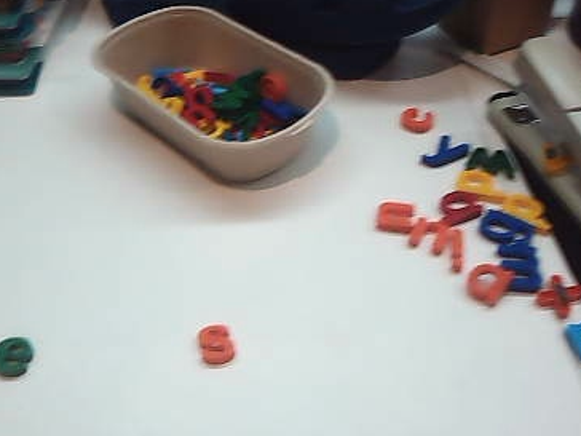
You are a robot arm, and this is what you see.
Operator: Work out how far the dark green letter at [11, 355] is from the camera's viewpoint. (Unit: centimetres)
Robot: 39.7 cm or so.
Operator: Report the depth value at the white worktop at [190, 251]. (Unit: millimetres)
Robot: It's about 461 mm away.
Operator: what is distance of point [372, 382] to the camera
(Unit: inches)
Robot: 15.5 in from the camera.
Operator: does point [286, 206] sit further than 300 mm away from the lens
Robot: yes
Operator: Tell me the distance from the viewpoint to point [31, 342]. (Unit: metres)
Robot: Around 0.409 m.
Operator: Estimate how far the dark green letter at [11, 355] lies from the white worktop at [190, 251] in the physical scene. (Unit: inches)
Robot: About 4.9 in, straight-line.
